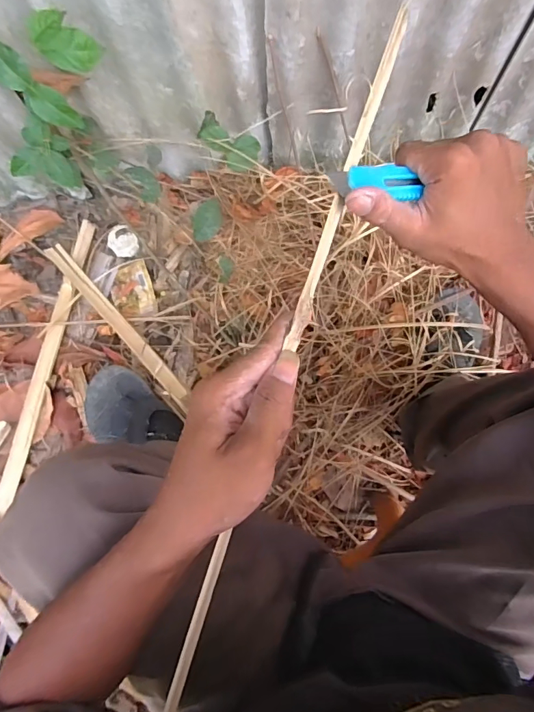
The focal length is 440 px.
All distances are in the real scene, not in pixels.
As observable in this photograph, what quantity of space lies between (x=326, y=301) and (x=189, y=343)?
0.872ft

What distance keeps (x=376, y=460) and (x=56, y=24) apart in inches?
29.77

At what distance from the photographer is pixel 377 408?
2.530 feet

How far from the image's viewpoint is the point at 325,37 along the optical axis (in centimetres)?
60.3

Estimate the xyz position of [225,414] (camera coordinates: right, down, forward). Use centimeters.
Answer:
(-2.2, 3.3, 25.1)

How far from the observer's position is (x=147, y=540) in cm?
26.1

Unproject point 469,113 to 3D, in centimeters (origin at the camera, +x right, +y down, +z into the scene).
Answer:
(33.8, -40.2, 70.9)

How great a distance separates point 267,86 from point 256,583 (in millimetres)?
695

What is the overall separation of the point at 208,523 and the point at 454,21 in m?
0.682

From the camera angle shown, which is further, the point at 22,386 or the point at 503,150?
the point at 22,386

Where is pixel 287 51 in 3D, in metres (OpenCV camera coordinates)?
(0.030, -0.417, 0.607)

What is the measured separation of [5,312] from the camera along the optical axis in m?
0.845

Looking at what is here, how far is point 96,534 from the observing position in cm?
34.5

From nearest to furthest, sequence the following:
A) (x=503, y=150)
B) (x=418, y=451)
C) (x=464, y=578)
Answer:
(x=503, y=150) < (x=464, y=578) < (x=418, y=451)

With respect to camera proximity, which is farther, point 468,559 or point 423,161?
point 468,559

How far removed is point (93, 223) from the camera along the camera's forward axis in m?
0.865

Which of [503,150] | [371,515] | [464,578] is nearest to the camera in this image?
[503,150]

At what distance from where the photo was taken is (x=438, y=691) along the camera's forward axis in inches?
14.06

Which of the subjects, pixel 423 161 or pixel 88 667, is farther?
pixel 88 667

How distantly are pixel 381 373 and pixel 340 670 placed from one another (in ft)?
1.415

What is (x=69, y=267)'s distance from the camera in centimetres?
82.0

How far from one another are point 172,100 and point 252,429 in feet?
2.187

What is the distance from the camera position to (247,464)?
237 millimetres
